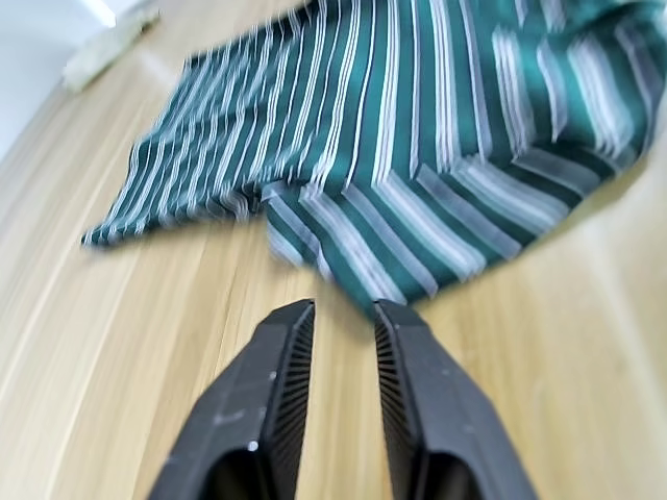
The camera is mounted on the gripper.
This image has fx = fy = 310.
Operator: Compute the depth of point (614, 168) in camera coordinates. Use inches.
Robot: I'd say 5.4 inches.
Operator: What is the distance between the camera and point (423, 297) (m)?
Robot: The camera is 0.150 meters from point (423, 297).
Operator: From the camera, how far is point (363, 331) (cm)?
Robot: About 15.5 centimeters.
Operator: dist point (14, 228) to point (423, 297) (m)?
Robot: roughly 0.544 meters
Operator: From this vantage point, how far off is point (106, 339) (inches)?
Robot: 9.1 inches, roughly.
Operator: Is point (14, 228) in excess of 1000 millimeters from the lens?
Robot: no
